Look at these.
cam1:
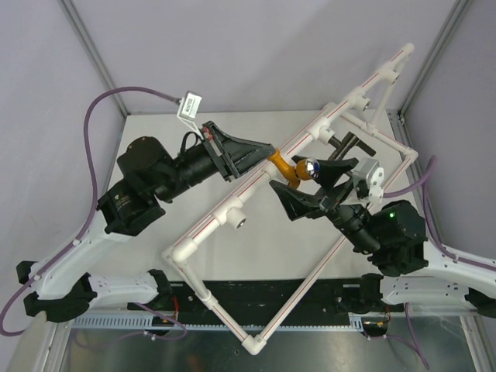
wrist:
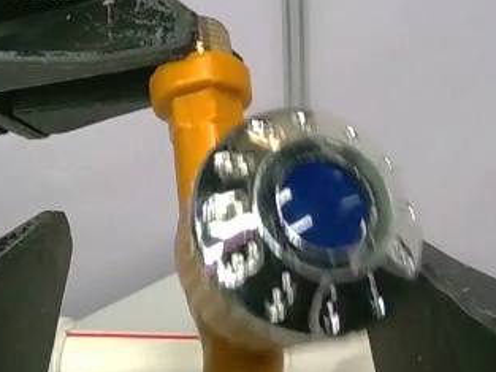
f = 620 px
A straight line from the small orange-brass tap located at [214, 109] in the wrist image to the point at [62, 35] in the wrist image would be 57 mm long.
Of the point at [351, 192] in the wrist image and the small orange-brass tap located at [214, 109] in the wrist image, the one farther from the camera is the small orange-brass tap located at [214, 109] in the wrist image.
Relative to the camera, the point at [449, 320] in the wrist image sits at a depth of 95 mm.
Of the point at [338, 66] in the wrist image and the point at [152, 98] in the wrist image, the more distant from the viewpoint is the point at [338, 66] in the wrist image.
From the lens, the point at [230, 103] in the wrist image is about 170 mm away.
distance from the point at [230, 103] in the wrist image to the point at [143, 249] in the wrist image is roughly 794 mm
